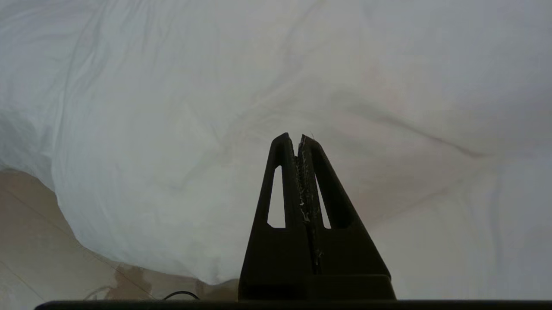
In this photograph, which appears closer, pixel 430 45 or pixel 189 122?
pixel 430 45

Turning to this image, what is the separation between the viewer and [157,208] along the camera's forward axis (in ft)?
1.01

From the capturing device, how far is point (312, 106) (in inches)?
9.23

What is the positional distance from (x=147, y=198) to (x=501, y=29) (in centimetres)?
35.0

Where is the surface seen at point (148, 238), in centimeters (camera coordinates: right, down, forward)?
(-15.1, 9.7, 32.7)

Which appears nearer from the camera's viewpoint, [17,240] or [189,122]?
[189,122]

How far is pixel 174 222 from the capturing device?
303 mm

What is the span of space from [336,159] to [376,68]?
0.08 metres

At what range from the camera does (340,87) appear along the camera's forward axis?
0.742ft

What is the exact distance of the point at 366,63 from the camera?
0.723 feet

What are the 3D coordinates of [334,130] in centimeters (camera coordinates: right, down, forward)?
(4.7, -2.1, 22.7)

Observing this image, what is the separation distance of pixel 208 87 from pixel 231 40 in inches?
2.07

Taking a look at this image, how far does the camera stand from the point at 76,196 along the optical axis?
0.37 m

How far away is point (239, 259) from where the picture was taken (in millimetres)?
283

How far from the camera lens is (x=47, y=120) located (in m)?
0.39

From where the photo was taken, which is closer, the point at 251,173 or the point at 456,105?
the point at 456,105

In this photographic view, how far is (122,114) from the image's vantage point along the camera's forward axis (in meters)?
0.32

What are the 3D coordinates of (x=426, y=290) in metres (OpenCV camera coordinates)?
(0.139, 0.124, 0.255)

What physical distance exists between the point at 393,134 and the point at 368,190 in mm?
50

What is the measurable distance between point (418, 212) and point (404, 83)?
139 mm

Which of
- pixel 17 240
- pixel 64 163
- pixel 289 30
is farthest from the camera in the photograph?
pixel 17 240

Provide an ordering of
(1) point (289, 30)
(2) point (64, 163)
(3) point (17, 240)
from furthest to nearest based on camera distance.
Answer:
(3) point (17, 240) > (2) point (64, 163) > (1) point (289, 30)
